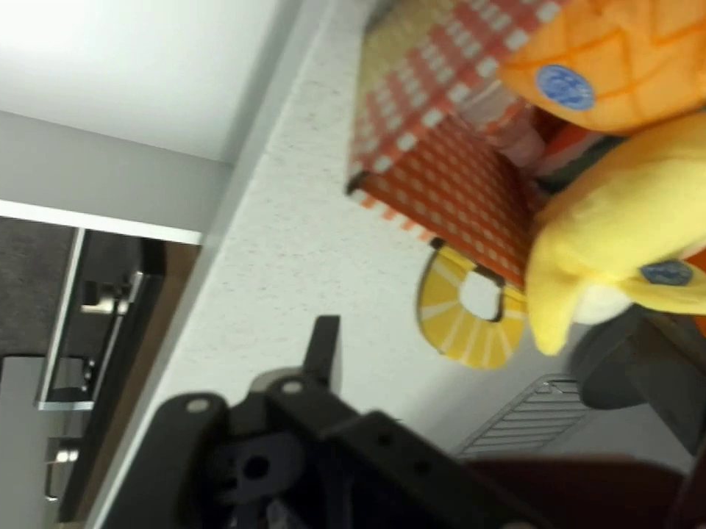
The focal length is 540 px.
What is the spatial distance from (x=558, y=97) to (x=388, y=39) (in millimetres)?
72

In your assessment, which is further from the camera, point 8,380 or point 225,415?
point 8,380

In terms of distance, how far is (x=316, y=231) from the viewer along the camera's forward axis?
1.099 feet

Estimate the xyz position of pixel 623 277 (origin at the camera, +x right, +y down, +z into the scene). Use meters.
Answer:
(0.114, 0.005, 0.221)

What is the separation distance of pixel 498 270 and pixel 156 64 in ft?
0.988

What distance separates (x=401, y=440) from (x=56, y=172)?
0.371 m

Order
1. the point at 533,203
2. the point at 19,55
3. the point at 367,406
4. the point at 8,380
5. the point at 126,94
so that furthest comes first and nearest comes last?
the point at 8,380 → the point at 367,406 → the point at 126,94 → the point at 19,55 → the point at 533,203

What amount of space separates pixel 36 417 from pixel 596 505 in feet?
6.040

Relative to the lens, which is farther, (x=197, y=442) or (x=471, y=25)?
(x=471, y=25)

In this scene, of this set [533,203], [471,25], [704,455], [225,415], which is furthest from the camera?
[533,203]

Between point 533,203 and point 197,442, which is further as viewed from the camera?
point 533,203

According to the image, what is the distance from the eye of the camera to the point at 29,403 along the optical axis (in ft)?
5.358

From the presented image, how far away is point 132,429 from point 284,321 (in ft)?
0.661

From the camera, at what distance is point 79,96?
1.326ft

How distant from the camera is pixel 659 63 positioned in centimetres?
17.7

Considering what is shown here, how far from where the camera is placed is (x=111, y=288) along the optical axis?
2.067ft

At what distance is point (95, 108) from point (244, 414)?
0.373 m

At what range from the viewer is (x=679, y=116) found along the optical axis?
0.193m

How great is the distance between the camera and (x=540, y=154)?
0.307 meters

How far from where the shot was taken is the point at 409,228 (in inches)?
8.14

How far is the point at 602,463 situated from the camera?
3.68 inches

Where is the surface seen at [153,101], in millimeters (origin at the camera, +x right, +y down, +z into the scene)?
(-152, -125, 421)

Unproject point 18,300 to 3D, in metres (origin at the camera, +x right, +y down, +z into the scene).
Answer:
(-0.952, 0.104, 1.590)
